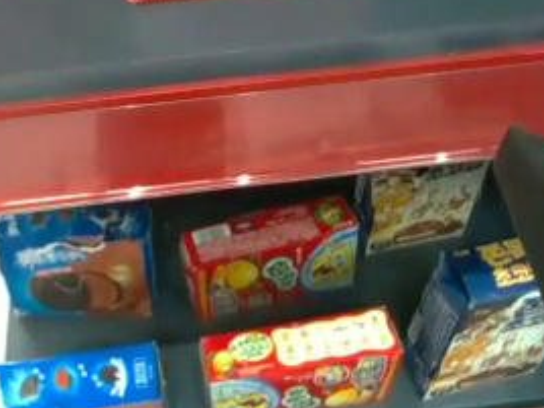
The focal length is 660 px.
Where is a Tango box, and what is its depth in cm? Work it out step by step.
Position in the image: (303, 366)
Edges: (210, 383), (400, 350)
Size in pixels = √((400 − 210)² + (383 − 350)²) = 193 px
True size ≈ 14.4 cm
Distance from the camera = focal length × true size / size in pixels = 660 × 14.4 / 193 = 49.2 cm
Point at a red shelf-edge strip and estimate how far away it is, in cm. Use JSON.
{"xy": [232, 132], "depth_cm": 23.7}
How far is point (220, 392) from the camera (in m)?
0.497
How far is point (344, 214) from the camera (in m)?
0.566
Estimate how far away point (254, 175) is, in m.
0.246
